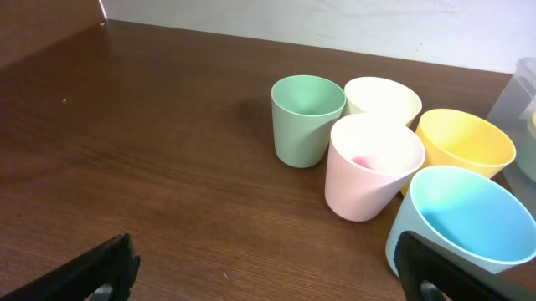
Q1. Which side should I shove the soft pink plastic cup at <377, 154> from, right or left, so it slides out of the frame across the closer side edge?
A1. left

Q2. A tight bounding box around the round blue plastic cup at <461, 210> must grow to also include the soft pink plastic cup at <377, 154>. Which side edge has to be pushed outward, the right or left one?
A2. left

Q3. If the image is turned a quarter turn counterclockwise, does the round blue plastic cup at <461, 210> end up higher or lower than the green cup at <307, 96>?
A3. higher

